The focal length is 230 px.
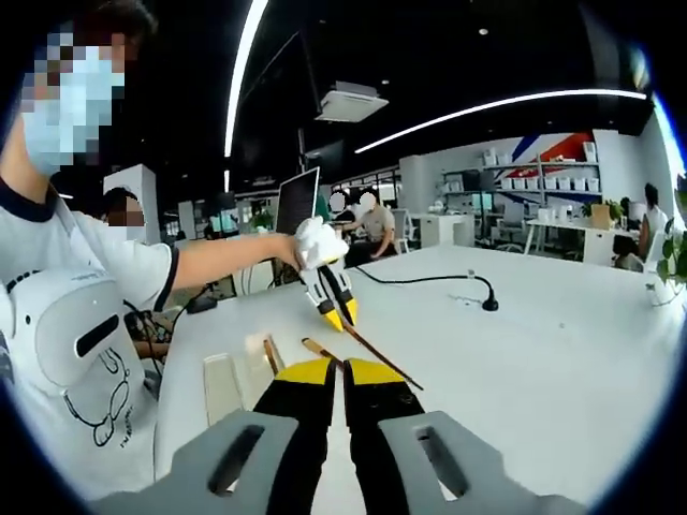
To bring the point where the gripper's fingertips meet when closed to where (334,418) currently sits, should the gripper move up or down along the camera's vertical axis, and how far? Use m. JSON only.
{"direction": "down", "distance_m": 0.123}

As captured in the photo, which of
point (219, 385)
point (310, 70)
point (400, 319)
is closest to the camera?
point (219, 385)

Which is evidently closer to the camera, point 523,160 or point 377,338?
point 377,338

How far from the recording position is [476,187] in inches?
121.31

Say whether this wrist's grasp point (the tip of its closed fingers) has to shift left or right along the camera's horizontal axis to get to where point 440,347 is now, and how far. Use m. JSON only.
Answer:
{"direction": "right", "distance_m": 0.144}

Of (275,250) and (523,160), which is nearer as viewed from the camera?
(275,250)

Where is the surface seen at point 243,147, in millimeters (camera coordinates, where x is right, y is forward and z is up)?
(-2037, 4039, 2288)

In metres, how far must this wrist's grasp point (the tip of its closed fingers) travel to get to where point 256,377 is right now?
0.236

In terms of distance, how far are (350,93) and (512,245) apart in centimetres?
372.9

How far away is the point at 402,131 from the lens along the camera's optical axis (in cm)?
388.4

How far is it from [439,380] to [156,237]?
533.4 centimetres

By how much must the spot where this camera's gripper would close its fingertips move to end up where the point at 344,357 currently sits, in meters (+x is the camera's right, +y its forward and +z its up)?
(-0.006, 0.192, -0.098)

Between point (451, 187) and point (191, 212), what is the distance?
6.277 meters

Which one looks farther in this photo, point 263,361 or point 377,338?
point 377,338

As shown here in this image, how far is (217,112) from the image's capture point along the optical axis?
2601 millimetres

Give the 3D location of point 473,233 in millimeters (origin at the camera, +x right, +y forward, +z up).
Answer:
(2338, 3477, 411)

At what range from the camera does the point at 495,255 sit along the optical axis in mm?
773

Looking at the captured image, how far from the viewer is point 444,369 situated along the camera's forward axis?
0.255m

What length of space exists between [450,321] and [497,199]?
15.494 ft

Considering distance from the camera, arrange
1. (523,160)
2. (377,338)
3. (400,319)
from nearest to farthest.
1. (377,338)
2. (400,319)
3. (523,160)

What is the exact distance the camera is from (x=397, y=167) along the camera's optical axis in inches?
213.77

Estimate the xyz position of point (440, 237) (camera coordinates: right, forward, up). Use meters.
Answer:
(1.479, 3.120, 0.283)

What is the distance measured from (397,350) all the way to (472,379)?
129mm

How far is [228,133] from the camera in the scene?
310.5cm

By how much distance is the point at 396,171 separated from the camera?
215.60 inches

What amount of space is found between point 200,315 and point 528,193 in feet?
16.504

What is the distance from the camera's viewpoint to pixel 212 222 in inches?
149.36
